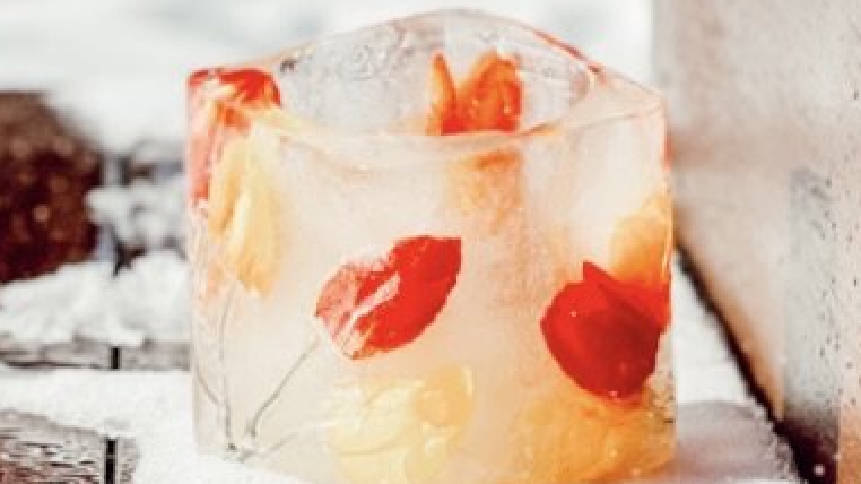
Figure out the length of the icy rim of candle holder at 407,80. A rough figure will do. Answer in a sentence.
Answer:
Taking its longest dimension, the icy rim of candle holder at 407,80 measures about 12 cm.
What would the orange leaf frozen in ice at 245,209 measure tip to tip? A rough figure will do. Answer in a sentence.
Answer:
The maximum extent of the orange leaf frozen in ice at 245,209 is roughly 4 cm.
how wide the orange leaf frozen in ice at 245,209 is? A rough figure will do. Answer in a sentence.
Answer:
The width across the orange leaf frozen in ice at 245,209 works out to 2 cm.
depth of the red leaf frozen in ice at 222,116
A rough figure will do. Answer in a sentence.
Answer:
The distance between the lens and the red leaf frozen in ice at 222,116 is 94 cm.
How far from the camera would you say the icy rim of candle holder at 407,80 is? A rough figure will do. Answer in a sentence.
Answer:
From the lens, the icy rim of candle holder at 407,80 is about 99 cm away.
